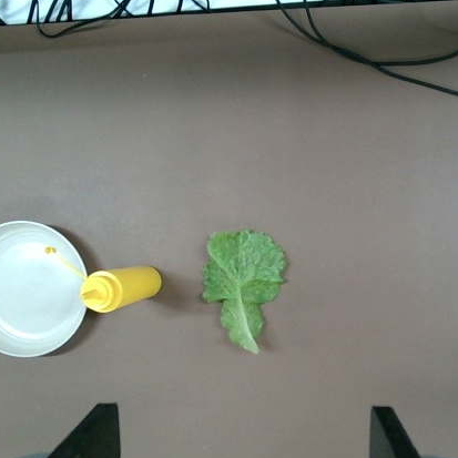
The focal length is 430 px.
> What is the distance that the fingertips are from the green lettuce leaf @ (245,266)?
437 mm
